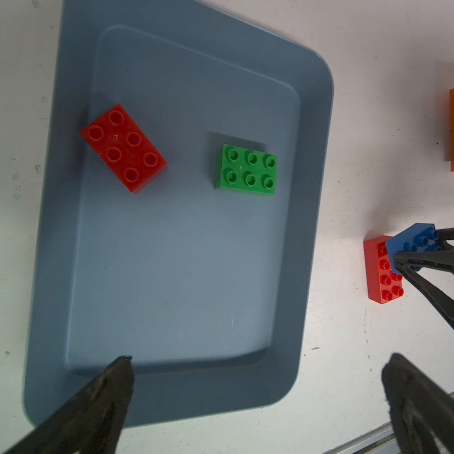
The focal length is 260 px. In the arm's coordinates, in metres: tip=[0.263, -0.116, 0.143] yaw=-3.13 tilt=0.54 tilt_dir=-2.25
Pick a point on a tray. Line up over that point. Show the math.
Tray: at (177, 275)
Going straight down, the gripper lands at: (204, 276)
Gap right in the picture ≈ -0.023 m
Gap up in the picture ≈ 0.003 m
Picture right, in the arm's axes = (cos(yaw), sin(yaw)) = (cos(-3.13), sin(-3.13)) = (-1.000, -0.012)
Picture up, in the arm's axes = (-sin(yaw), cos(yaw)) = (0.012, -1.000)
Move = gap right * picture right + gap up * picture up = -0.023 * (-1.000, -0.012) + 0.003 * (0.012, -1.000) = (0.023, -0.003) m
New position = tip + move = (0.263, -0.116) + (0.023, -0.003) = (0.286, -0.119) m
Length of the move = sqrt(0.023^2 + (-0.003)^2) = 0.023 m
Lined up before moving (within 0.02 m)? 0.023 >= 0.02, so no
